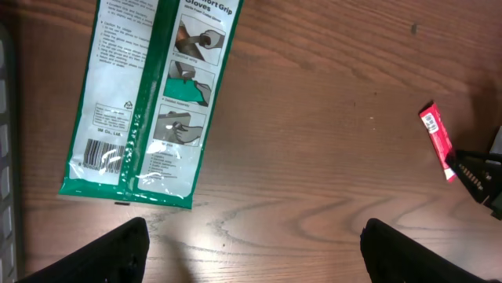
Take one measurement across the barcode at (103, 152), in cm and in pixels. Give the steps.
Real size ≈ 3.1 cm
Edges: (100, 170), (106, 142)
Apparent size = √((106 − 100)² + (170 − 142)²) = 29 px
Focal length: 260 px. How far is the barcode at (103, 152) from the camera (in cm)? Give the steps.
Depth = focal length × real size ÷ apparent size = 260 × 3.1 ÷ 29 = 27.8 cm
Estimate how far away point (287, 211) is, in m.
0.366
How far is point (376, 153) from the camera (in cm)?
39.3
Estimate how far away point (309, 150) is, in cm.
35.7
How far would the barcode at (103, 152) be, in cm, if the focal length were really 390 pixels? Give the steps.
Depth = focal length × real size ÷ apparent size = 390 × 3.1 ÷ 29 = 41.7 cm
